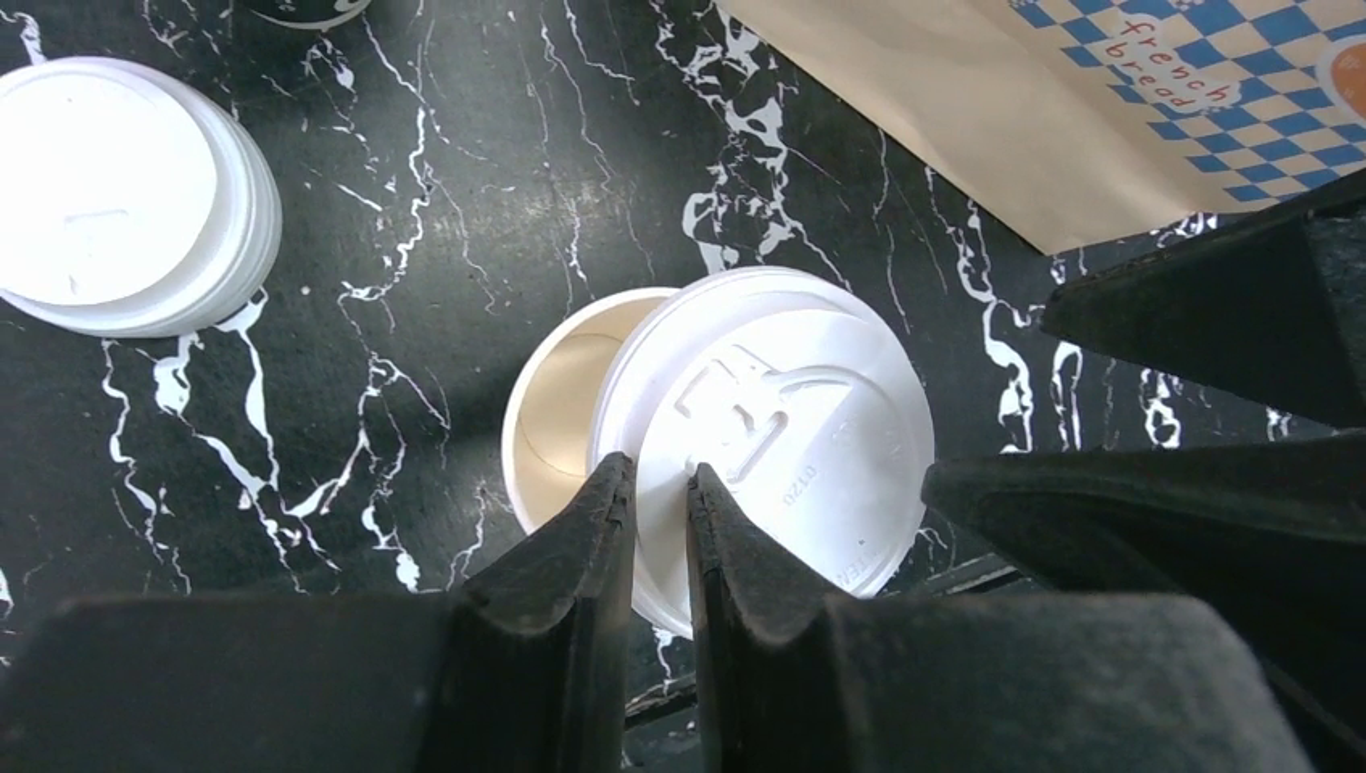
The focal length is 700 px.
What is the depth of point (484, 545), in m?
0.29
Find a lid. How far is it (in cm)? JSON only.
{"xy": [111, 176], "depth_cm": 21.3}
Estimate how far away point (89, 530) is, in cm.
24.9
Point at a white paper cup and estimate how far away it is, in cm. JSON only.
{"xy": [139, 232], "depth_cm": 21.4}
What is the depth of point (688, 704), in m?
0.33
